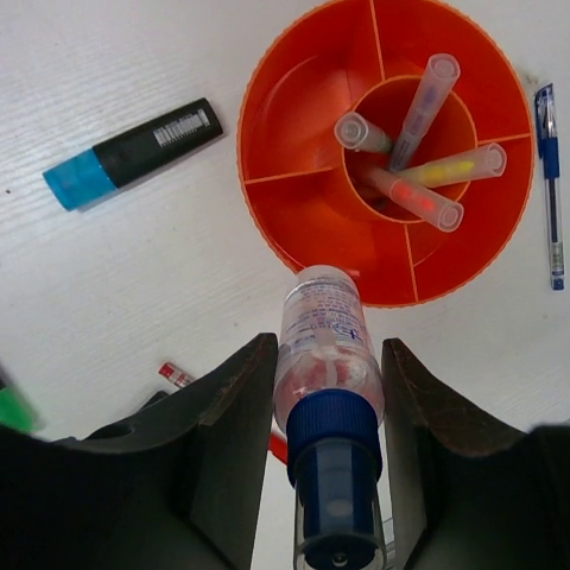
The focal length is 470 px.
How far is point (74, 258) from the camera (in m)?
0.287
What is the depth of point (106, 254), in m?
0.290
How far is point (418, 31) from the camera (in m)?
0.238
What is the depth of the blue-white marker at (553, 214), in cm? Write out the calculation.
Physical size ≈ 14.6 cm
Opposite edges: (542, 86), (561, 290)
Size in the image = √((561 - 542)² + (290 - 86)²) = 205 px
Depth = focal length × physical size / size in the image = 470 × 14.6 / 205 = 33.5 cm
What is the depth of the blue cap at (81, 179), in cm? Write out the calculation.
Physical size ≈ 3.0 cm
Opposite edges: (55, 193), (102, 169)
Size in the image = √((102 - 55)² + (193 - 169)²) = 53 px
Depth = focal length × physical size / size in the image = 470 × 3.0 / 53 = 26.6 cm
